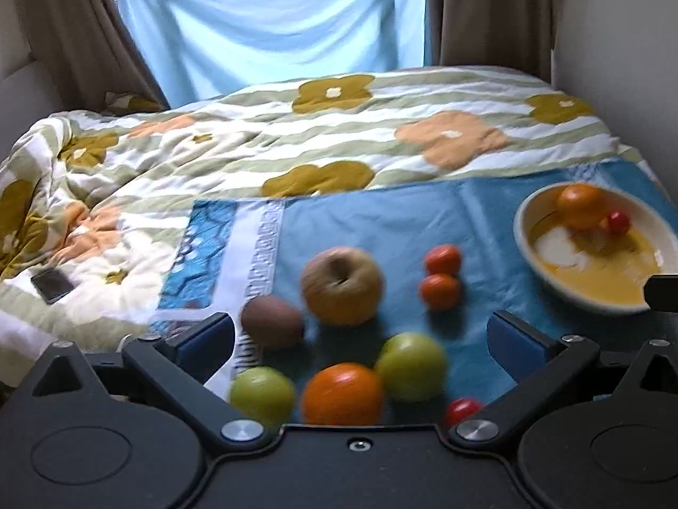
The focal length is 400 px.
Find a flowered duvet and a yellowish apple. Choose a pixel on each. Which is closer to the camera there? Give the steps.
Flowered duvet: at (314, 133), depth: about 108.9 cm
Yellowish apple: at (342, 285), depth: about 32.8 cm
Comparison: 32.8 < 108.9
Closer: yellowish apple
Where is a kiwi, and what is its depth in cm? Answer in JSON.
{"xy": [272, 320], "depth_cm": 33.3}
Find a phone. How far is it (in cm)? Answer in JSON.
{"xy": [52, 285], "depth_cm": 69.7}
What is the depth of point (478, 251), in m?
0.420
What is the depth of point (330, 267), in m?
0.338
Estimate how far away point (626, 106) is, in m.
1.045
